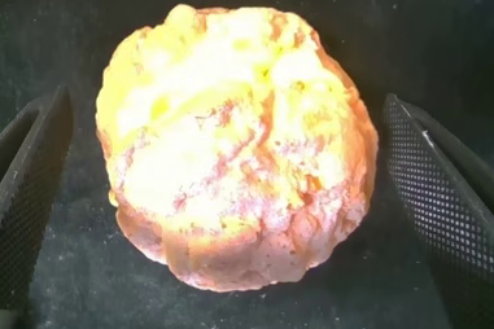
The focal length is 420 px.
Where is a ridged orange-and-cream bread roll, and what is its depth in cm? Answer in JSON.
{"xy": [237, 135], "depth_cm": 8.8}
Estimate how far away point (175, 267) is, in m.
0.10
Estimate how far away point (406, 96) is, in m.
0.13
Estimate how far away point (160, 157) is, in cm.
9.2
